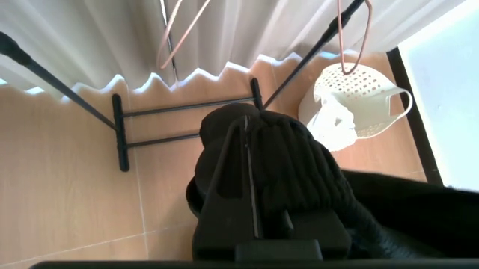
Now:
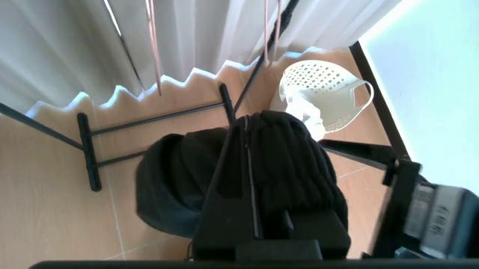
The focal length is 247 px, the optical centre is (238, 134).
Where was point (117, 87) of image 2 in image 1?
[152, 74]
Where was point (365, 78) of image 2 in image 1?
[401, 86]
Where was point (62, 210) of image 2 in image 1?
[92, 185]
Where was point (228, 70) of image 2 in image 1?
[261, 65]
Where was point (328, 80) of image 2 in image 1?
[364, 85]
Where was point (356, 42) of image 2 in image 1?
[395, 48]
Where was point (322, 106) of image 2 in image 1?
[356, 111]
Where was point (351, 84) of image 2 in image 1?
[387, 91]
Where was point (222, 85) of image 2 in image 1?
[254, 80]
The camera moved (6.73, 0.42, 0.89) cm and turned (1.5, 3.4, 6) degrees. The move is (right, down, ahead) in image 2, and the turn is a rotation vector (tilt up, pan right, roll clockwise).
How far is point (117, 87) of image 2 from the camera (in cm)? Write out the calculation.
Same point in image 1: (152, 74)
Lens distortion: small
With the camera's turn undone = (152, 74) rotated by (-1.5, -3.4, -6) degrees = (130, 90)
Disparity in x = 130 − 117 = 13 px
Pixels from centre = 130 − 238 = -108 px
Depth = (focal length × move right − pixels from centre × move ahead) ÷ disparity = (247 × 6.73 − (-108) × 0.89) ÷ 13 = (1662.31 − (-96.12)) ÷ 13 = 1758.43 ÷ 13 = 135.3 cm
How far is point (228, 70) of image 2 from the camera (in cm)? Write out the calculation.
Same point in image 1: (261, 65)
Lens distortion: small
With the camera's turn undone = (261, 65) rotated by (-1.5, -3.4, -6) degrees = (239, 71)
Disparity in x = 239 − 228 = 11 px
Pixels from centre = 239 − 238 = 1 px
Depth = (focal length × move right − pixels from centre × move ahead) ÷ disparity = (247 × 6.73 − 1 × 0.89) ÷ 11 = (1662.31 − 0.89) ÷ 11 = 1661.42 ÷ 11 = 151.0 cm
